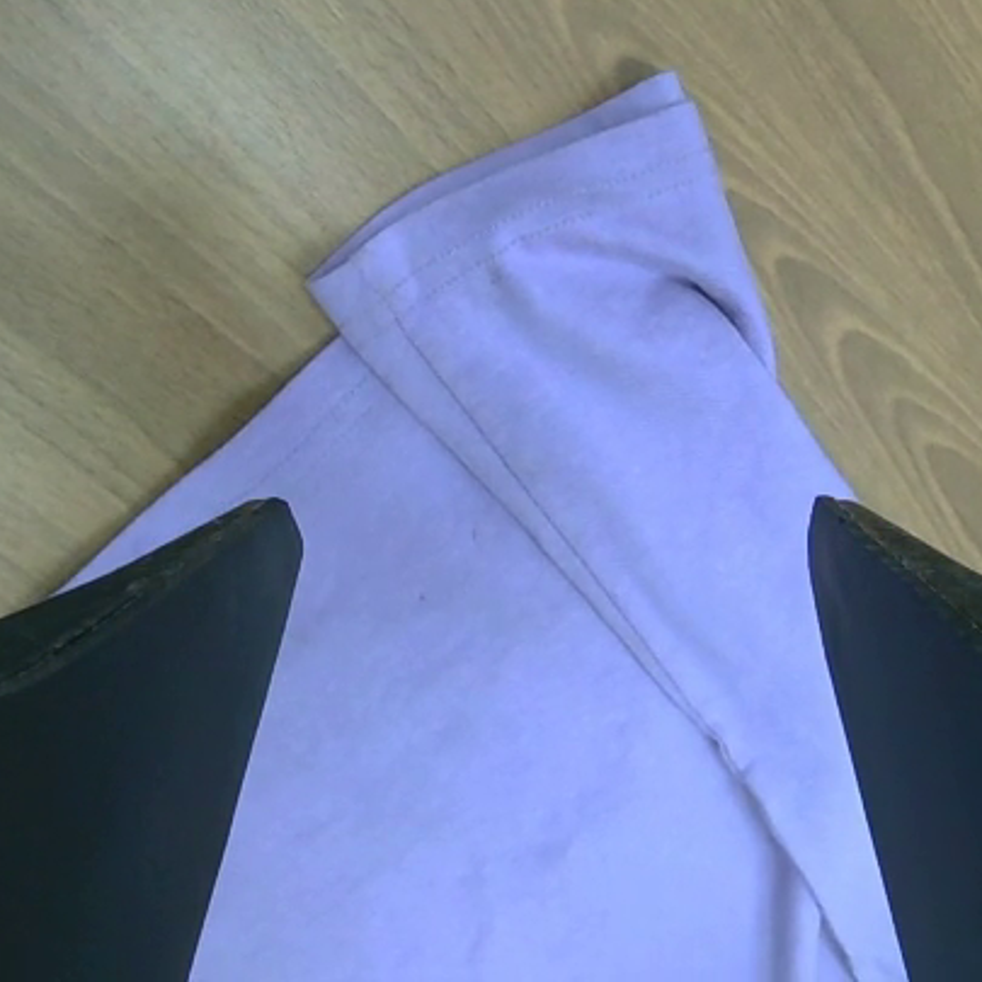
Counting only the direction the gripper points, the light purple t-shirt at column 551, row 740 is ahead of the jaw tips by 2.5 cm.
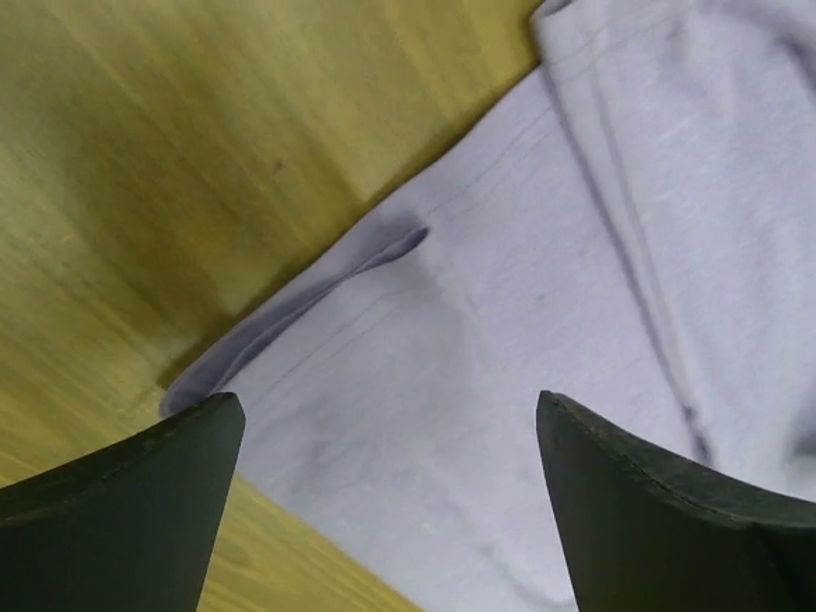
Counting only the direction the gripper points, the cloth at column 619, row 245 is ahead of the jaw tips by 8.7 cm.
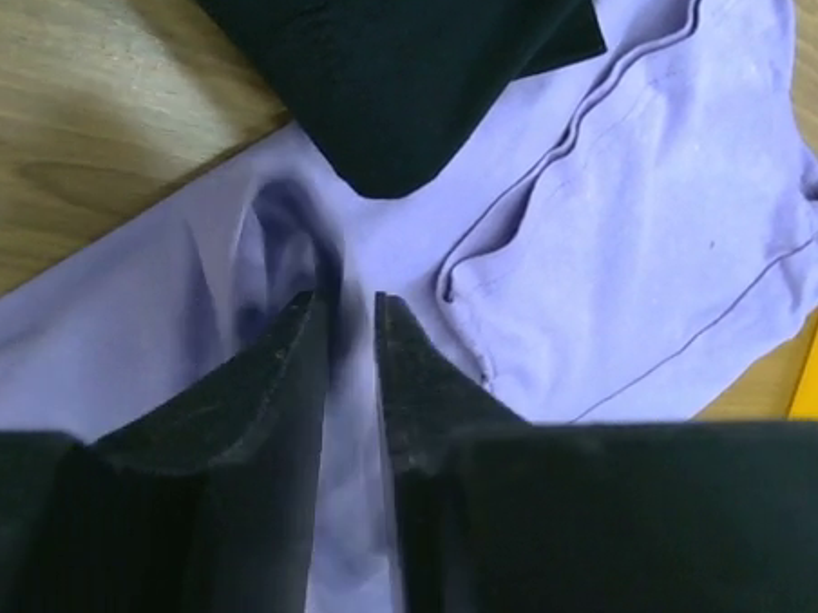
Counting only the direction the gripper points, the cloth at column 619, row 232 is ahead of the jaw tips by 10.2 cm.
